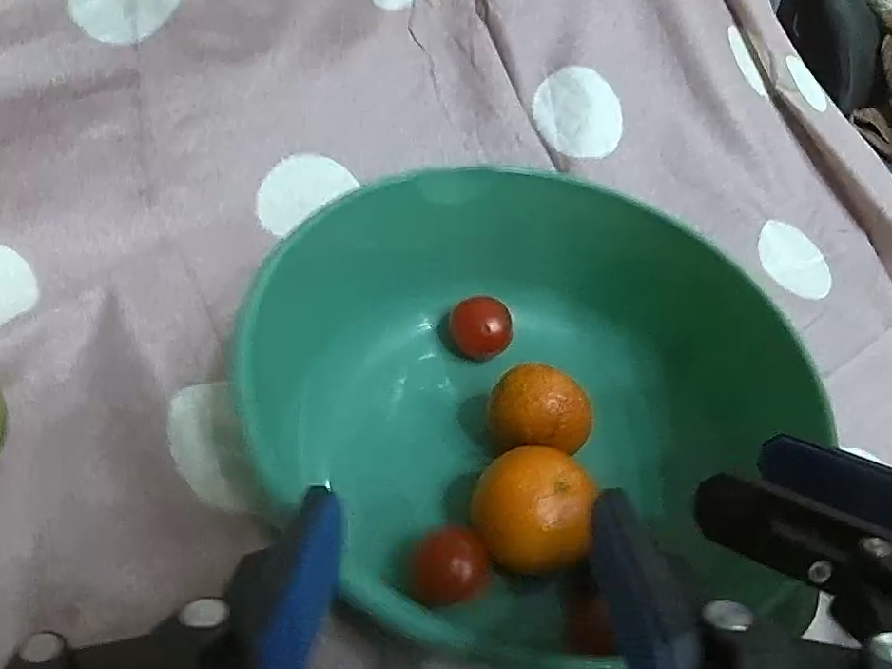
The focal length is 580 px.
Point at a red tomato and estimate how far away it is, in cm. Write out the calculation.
Position in the image: (448, 567)
Edge pixels: (410, 566), (489, 566)
Size in pixels = 489 - 410 = 79 px
Physical size ≈ 2.6 cm
Distance = focal length × physical size / size in pixels = 580 × 2.6 / 79 = 19.1 cm
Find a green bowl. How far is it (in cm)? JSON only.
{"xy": [353, 396], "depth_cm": 23.8}
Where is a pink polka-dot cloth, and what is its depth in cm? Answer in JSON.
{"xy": [51, 35], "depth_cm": 20.1}
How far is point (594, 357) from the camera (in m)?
0.282
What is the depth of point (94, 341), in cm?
21.8
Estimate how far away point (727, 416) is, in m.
0.235
